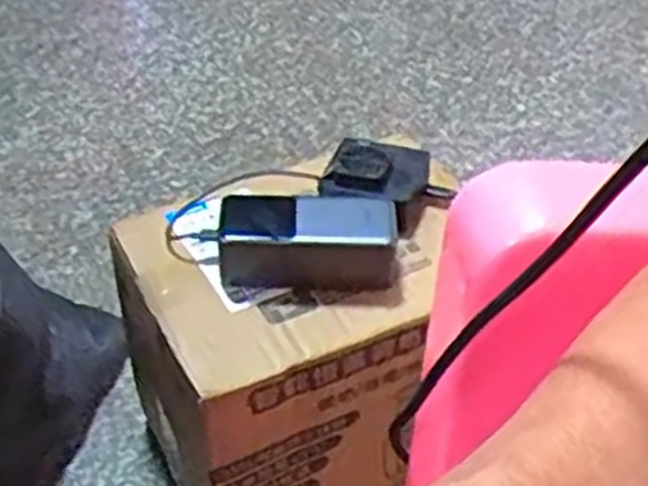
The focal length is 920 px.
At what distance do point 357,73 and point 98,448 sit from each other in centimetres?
76.3

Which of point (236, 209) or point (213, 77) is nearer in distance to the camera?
point (236, 209)

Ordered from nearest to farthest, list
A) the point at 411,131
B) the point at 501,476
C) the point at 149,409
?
the point at 501,476 → the point at 149,409 → the point at 411,131

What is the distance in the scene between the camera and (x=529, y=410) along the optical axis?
0.961 ft

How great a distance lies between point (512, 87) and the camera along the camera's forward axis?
1393 mm

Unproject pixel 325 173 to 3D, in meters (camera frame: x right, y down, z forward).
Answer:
(0.001, -0.058, 0.771)

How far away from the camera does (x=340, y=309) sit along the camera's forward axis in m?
0.683

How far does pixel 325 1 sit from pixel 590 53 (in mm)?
478

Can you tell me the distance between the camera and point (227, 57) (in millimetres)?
1491

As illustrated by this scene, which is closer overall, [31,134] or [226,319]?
[226,319]

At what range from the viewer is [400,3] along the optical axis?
162.1 centimetres

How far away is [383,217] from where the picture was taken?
68.8cm

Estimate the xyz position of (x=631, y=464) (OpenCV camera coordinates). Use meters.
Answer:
(0.093, 0.067, 0.278)

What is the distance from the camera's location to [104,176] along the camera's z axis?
1268mm

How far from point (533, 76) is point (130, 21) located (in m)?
0.742

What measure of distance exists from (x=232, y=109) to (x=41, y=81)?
37.2cm

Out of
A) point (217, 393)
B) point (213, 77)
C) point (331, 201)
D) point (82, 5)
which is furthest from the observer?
point (82, 5)

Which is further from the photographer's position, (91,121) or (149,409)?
(91,121)

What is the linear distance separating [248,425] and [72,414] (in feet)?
1.016

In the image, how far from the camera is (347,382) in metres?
0.688

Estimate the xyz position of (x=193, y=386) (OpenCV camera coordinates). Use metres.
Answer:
(-0.092, 0.101, 0.641)

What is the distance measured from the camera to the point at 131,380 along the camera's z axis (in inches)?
38.28

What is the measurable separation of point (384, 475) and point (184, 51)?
3.229 feet
